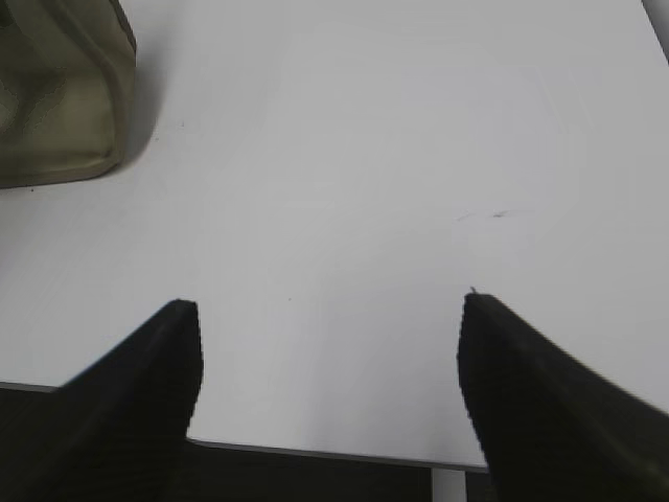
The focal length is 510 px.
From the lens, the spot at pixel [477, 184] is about 33.9 cm away.
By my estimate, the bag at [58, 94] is 35.3 cm from the camera.
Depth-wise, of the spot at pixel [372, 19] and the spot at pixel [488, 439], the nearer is the spot at pixel [488, 439].
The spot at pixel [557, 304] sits 28.8 cm from the camera.
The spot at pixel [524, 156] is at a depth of 35.1 cm.
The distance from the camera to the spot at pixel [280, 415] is 26.6 cm.
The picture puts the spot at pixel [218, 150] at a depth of 37.4 cm.
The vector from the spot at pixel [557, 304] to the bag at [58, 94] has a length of 34.7 cm.
